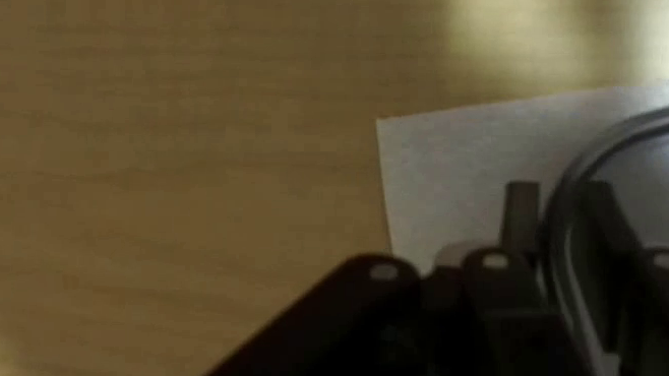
* **wooden table (x, y):** (174,99)
